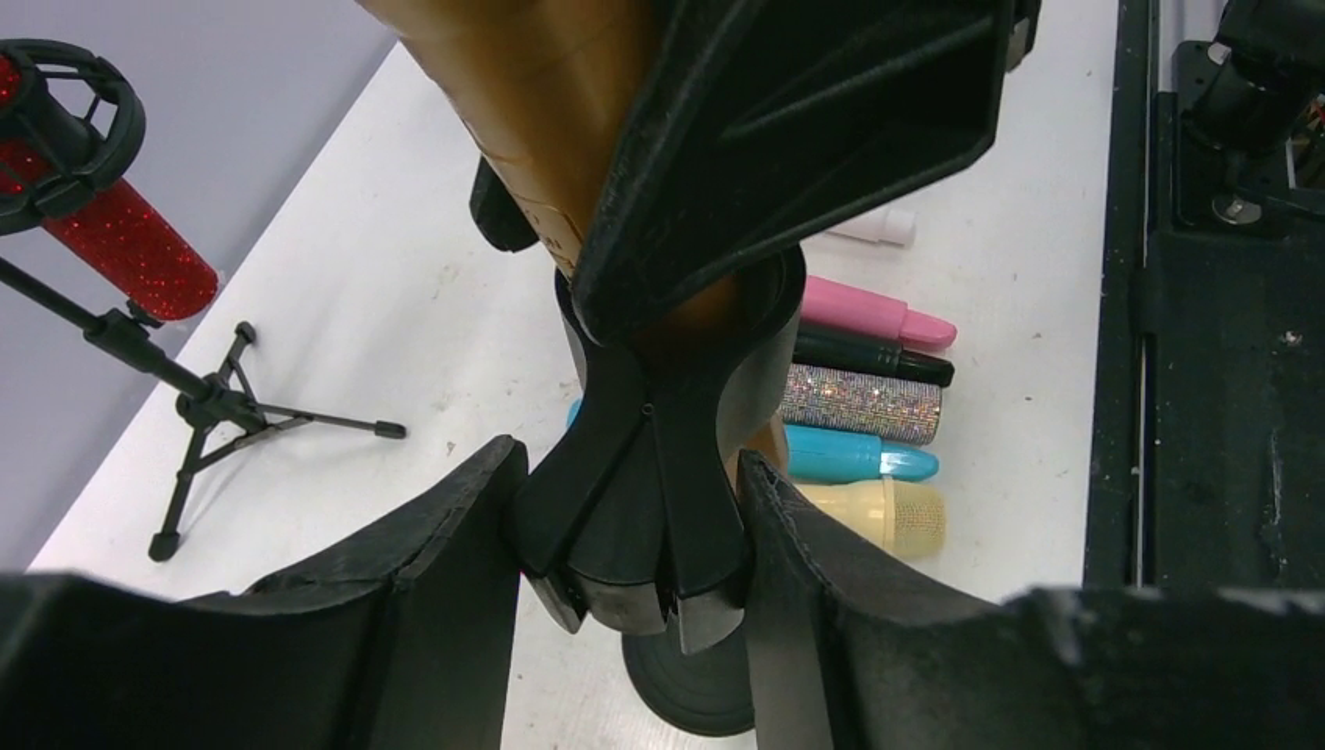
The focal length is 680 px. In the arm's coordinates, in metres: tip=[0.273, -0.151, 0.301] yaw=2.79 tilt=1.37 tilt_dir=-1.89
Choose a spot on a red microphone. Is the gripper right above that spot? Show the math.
Red microphone: at (117, 233)
Going straight down, the gripper lands at: (635, 460)
Gap right in the image ≈ -0.258 m
Gap up in the image ≈ 0.147 m
Image right, in the arm's axes = (cos(yaw), sin(yaw)) = (cos(2.79), sin(2.79)) = (-0.939, 0.344)
Image up, in the arm's axes = (-sin(yaw), cos(yaw)) = (-0.344, -0.939)
Move = gap right × image right + gap up × image up = -0.258 × (-0.939, 0.344) + 0.147 × (-0.344, -0.939) = (0.192, -0.227) m
Goal = tip + move = (0.273, -0.151) + (0.192, -0.227) = (0.465, -0.378) m
Distance to move = √(0.192² + (-0.227)²) = 0.297 m
Lined up (within 0.02 m)? 0.297 ≥ 0.02, so no
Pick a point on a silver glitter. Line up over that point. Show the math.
Silver glitter: at (835, 399)
Going straight down, the gripper lands at: (635, 460)
Gap right in the image ≈ 0.077 m
Gap up in the image ≈ 0.138 m
Image right, in the arm's axes = (cos(yaw), sin(yaw)) = (cos(2.79), sin(2.79)) = (-0.939, 0.344)
Image up, in the arm's axes = (-sin(yaw), cos(yaw)) = (-0.344, -0.939)
Move = gap right × image right + gap up × image up = 0.077 × (-0.939, 0.344) + 0.138 × (-0.344, -0.939) = (-0.120, -0.103) m
Goal = tip + move = (0.273, -0.151) + (-0.120, -0.103) = (0.153, -0.254) m
Distance to move = √((-0.120)² + (-0.103)²) = 0.158 m
Already lined up (within 0.02 m)? 0.158 ≥ 0.02, so no
